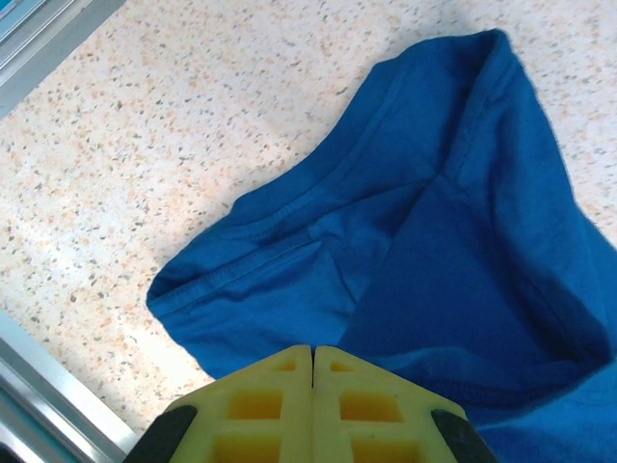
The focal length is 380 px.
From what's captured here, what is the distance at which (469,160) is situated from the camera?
217 mm

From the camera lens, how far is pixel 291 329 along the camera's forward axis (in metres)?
0.208

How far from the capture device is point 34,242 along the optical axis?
0.704 feet

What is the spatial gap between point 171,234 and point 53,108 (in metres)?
0.102

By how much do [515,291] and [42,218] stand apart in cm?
27.2

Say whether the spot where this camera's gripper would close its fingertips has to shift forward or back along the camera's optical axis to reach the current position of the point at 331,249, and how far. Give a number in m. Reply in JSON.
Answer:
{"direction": "forward", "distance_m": 0.119}

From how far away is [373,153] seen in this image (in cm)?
21.9

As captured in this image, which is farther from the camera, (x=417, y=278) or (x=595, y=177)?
(x=595, y=177)

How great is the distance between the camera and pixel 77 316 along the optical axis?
214 millimetres

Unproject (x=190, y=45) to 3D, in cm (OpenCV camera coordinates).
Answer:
(-7.1, -11.1, 22.4)

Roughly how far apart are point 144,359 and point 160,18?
0.202 metres

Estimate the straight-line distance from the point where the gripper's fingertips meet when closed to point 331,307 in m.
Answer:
0.117

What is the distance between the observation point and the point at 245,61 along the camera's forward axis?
22.5 centimetres

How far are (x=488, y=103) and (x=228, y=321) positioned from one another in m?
0.191

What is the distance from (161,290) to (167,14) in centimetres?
16.4

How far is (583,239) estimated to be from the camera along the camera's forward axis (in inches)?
7.89

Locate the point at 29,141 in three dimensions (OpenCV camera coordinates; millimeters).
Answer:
(-163, -52, 217)

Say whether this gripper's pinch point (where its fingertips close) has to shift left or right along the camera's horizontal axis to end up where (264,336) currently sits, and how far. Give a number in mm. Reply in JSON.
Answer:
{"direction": "left", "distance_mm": 25}

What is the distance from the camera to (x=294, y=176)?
0.712 feet

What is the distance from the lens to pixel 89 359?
214 millimetres

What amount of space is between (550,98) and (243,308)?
9.03 inches

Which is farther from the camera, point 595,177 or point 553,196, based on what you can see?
point 595,177

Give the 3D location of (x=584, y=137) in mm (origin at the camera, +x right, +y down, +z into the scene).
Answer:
(175, -59, 236)

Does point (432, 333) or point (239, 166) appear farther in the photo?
point (239, 166)

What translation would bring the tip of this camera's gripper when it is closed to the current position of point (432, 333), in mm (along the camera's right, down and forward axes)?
(65, 21, 108)
